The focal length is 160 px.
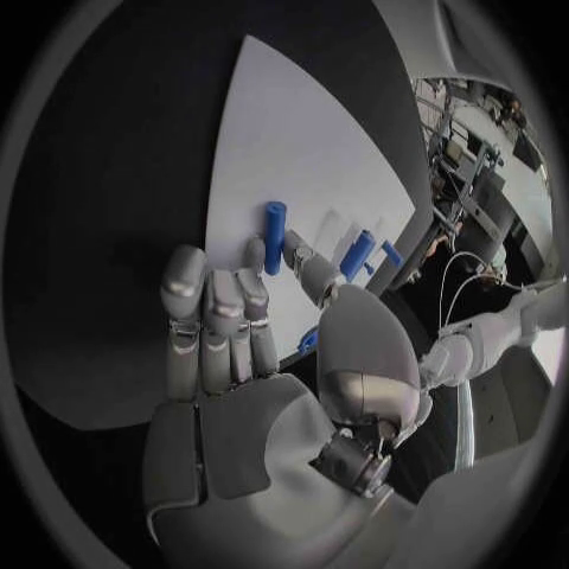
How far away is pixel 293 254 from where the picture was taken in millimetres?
116

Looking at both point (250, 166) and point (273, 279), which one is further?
point (273, 279)

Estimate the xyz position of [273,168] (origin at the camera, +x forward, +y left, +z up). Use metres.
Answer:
(0.093, 0.005, 0.060)

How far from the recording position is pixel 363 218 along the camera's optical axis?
6.81 inches

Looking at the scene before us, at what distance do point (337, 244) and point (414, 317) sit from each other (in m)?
3.083

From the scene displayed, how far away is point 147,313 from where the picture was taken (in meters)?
0.114

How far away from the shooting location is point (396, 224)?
9.50 inches

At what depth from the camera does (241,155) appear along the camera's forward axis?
0.259 feet

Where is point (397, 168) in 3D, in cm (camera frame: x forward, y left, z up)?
(15.0, -15.0, 11.8)

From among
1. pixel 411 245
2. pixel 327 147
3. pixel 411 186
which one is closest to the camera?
pixel 327 147

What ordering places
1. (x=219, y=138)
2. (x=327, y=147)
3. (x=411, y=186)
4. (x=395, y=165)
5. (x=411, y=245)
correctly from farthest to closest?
(x=411, y=245) > (x=411, y=186) > (x=395, y=165) > (x=327, y=147) > (x=219, y=138)

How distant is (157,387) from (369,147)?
0.379 m

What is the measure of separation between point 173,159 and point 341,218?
0.154 metres

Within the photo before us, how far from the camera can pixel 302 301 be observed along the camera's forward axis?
0.746ft

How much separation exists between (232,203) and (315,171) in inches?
2.55

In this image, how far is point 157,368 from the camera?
16.7cm

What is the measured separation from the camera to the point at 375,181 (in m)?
0.142

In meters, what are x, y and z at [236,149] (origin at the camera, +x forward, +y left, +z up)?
(0.075, 0.025, 0.061)

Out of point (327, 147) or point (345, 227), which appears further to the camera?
point (345, 227)

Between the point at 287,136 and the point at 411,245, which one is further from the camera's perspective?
the point at 411,245

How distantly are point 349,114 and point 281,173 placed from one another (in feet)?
0.214

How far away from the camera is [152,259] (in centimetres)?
9.1

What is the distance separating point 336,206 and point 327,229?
0.021m
